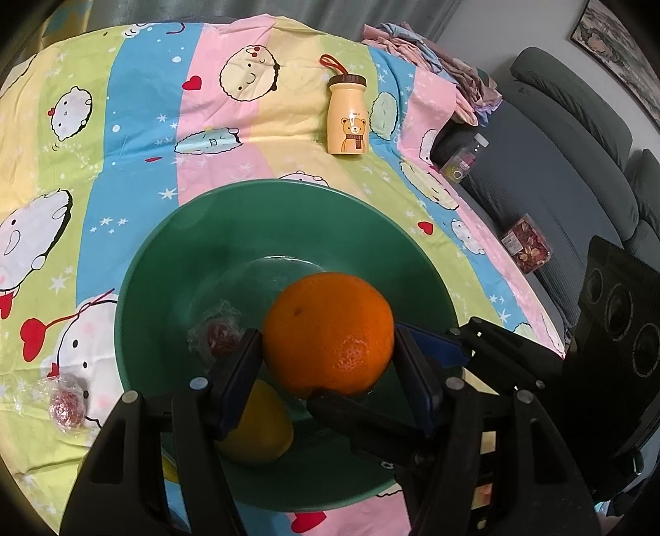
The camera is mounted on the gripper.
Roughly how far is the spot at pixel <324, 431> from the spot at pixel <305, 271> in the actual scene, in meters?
0.133 meters
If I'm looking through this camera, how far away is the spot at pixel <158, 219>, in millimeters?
206 millimeters
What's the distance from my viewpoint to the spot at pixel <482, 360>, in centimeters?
11.4 centimeters
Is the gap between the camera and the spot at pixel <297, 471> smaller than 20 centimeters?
Yes
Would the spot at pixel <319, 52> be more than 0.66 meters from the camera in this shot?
No
